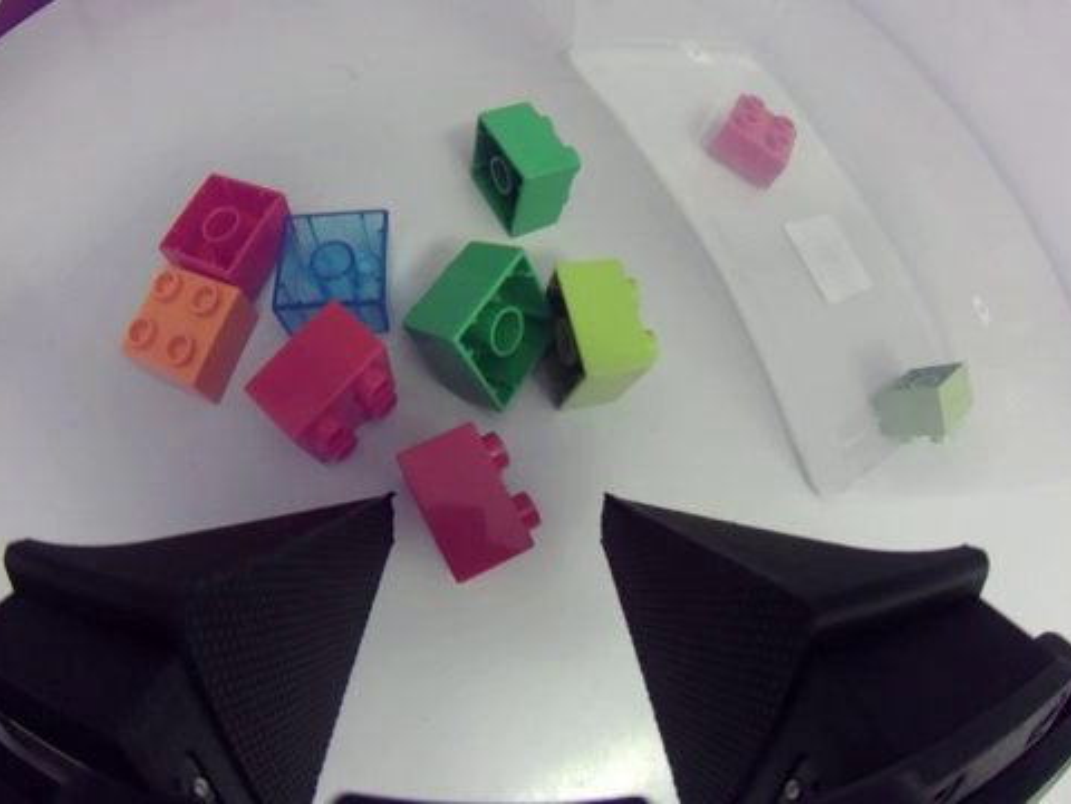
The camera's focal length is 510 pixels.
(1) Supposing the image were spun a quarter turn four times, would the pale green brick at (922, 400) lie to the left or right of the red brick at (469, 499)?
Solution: right
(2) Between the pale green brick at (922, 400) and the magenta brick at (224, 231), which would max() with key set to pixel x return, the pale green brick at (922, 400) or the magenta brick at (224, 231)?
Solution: the pale green brick
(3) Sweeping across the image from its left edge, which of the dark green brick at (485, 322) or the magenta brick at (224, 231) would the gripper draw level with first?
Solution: the magenta brick
